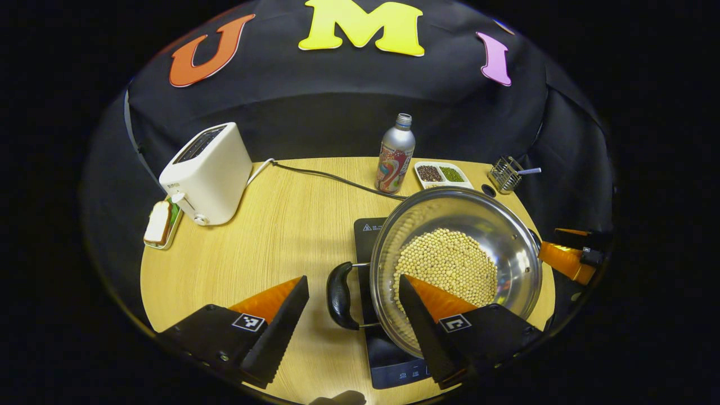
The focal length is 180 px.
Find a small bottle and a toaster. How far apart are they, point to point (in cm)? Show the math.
Small bottle: pixel (398, 139), depth ≈ 29.1 cm
Toaster: pixel (206, 173), depth ≈ 22.0 cm
Offset in the image plane ≈ 33.5 cm
Depth offset = 29.1 − 22.0 = 7.1 cm
Distance = √(offset in the image plane² + depth offset²) = √(33.5² + 7.1²) = 34.2 cm
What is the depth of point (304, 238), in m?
0.305
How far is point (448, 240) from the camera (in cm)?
24.7
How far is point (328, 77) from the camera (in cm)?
35.0
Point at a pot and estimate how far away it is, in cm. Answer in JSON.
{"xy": [456, 208], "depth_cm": 24.5}
